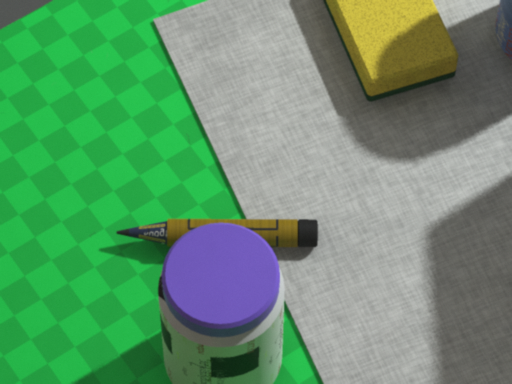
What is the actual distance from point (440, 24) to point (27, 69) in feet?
0.881

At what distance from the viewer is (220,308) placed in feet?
3.511

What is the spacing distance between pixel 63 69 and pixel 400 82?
8.60 inches

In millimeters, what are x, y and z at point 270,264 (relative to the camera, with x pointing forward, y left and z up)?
(1083, -8, -40)

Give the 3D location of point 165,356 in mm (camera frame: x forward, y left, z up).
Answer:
(1150, 53, -96)

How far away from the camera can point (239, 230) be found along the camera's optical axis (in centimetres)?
109.4

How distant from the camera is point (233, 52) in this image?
4.206 ft

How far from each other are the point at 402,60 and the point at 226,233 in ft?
0.720

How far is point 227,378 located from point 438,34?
28.3 cm

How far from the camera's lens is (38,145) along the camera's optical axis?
1.251 m

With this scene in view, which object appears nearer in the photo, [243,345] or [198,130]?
[243,345]

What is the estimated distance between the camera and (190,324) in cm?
107.2

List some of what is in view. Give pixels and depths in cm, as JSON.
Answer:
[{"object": "jar", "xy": [222, 307], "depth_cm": 107.0}]

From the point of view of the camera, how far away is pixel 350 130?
1.254 meters

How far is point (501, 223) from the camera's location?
1222 millimetres

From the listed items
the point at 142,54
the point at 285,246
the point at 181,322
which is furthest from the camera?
the point at 142,54

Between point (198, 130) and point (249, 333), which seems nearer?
point (249, 333)

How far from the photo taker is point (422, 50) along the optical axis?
1253mm
